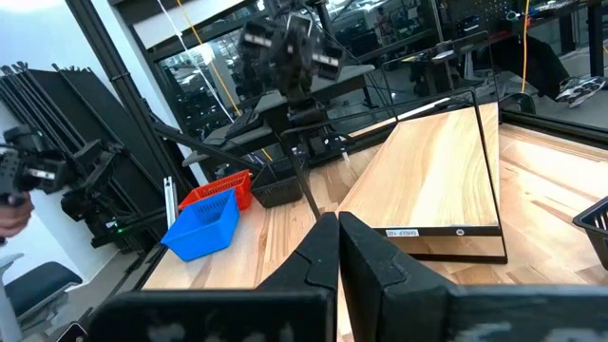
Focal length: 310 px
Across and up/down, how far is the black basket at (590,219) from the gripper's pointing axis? It's 8.1 inches right and 2.5 inches down in the gripper's frame.
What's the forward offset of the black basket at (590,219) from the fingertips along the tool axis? 4.4 inches or so.
